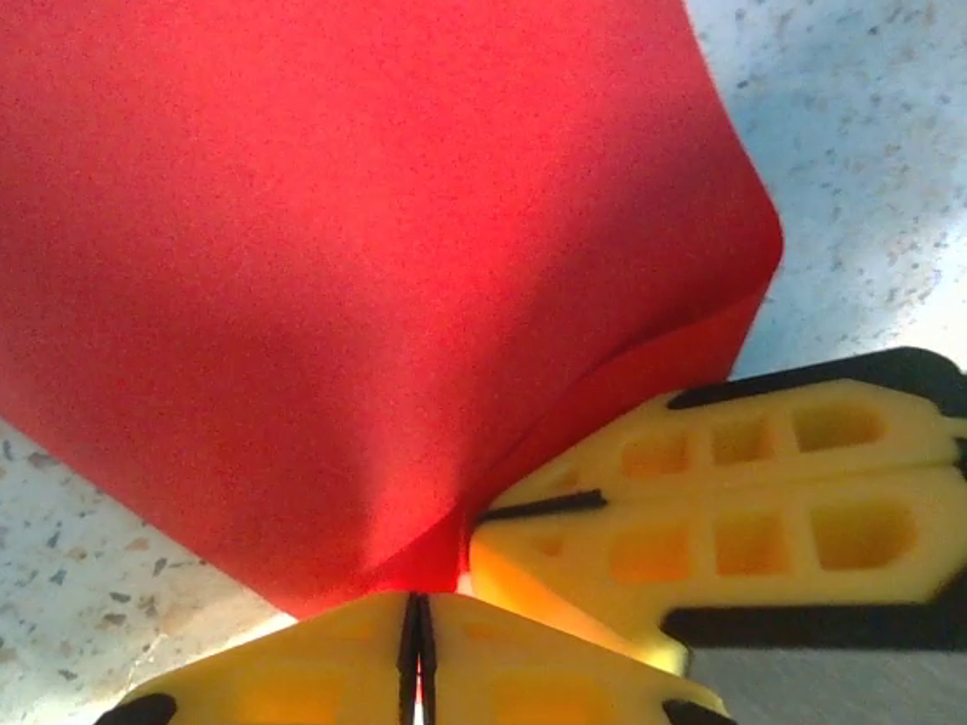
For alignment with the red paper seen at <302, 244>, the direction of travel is left.
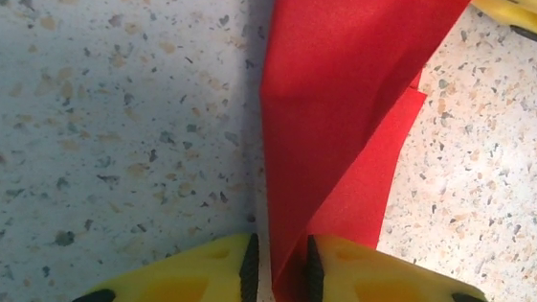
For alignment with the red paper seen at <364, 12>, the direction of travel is right.
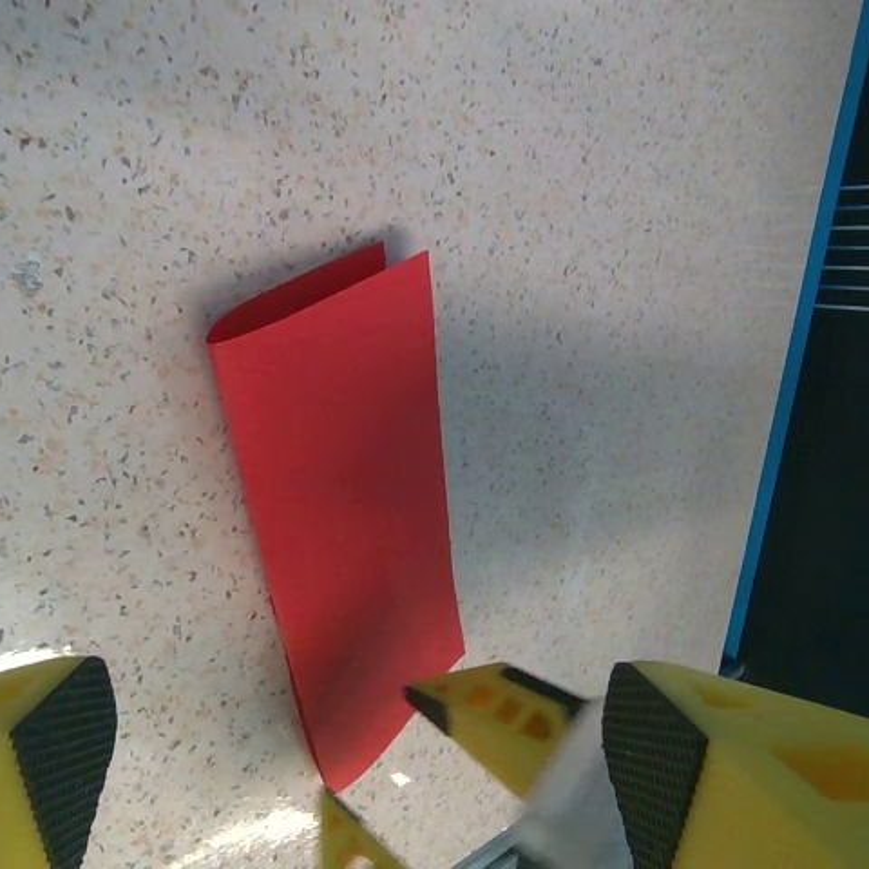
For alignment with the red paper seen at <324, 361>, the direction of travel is left.
